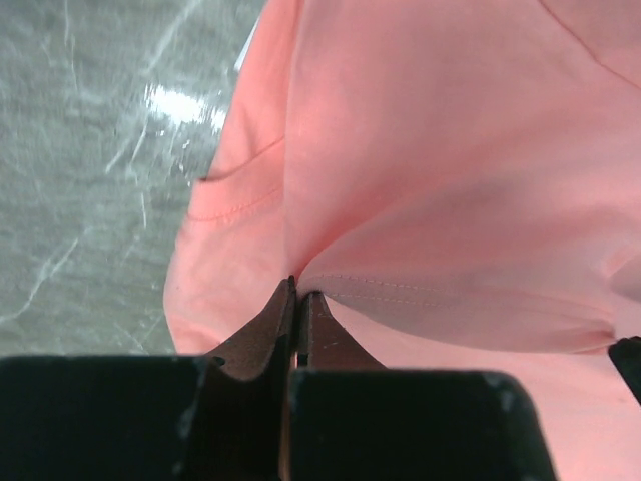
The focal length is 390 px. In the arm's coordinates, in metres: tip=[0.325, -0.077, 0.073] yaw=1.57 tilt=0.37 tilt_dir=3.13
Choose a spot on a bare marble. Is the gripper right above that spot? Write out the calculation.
Bare marble: at (116, 87)
Going straight down, the gripper lands at: (308, 219)
Error right in the picture ≈ -0.086 m
Error up in the picture ≈ 0.064 m
Picture right, in the arm's axes = (cos(yaw), sin(yaw)) = (cos(1.57), sin(1.57)) = (0.001, 1.000)
Picture up, in the arm's axes = (-sin(yaw), cos(yaw)) = (-1.000, 0.001)
Move = error right · picture right + error up · picture up = -0.086 · (0.001, 1.000) + 0.064 · (-1.000, 0.001) = (-0.064, -0.086) m
Target = tip + move = (0.325, -0.077) + (-0.064, -0.086) = (0.261, -0.163) m
Length of the move = √((-0.064)² + (-0.086)²) = 0.107 m
Lined up (within 0.02 m)? 0.107 ≥ 0.02, so no
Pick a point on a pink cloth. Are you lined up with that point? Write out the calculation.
Pink cloth: at (428, 159)
Going straight down, the gripper lands at: (308, 219)
Error right in the picture ≈ 0.056 m
Error up in the picture ≈ 0.034 m
Picture right, in the arm's axes = (cos(yaw), sin(yaw)) = (cos(1.57), sin(1.57)) = (0.001, 1.000)
Picture up, in the arm's axes = (-sin(yaw), cos(yaw)) = (-1.000, 0.001)
Move = error right · picture right + error up · picture up = 0.056 · (0.001, 1.000) + 0.034 · (-1.000, 0.001) = (-0.034, 0.056) m
Target = tip + move = (0.325, -0.077) + (-0.034, 0.056) = (0.291, -0.021) m
Length of the move = √((-0.034)² + 0.056²) = 0.066 m
Lined up (within 0.02 m)? 0.066 ≥ 0.02, so no
